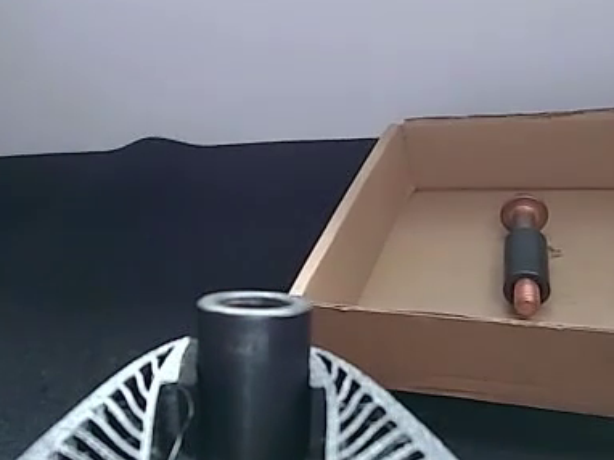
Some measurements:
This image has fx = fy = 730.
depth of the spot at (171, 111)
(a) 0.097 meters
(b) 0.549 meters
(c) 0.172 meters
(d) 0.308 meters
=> (b)
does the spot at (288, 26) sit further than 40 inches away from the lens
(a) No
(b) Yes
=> (a)
